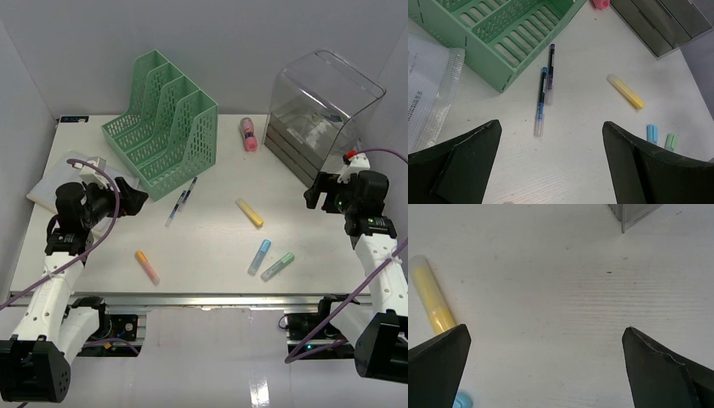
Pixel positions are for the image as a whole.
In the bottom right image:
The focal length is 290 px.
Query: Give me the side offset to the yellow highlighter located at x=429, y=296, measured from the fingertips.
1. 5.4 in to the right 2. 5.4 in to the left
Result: 2
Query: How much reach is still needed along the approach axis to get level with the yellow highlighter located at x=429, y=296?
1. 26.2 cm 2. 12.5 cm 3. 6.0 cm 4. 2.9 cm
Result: 2
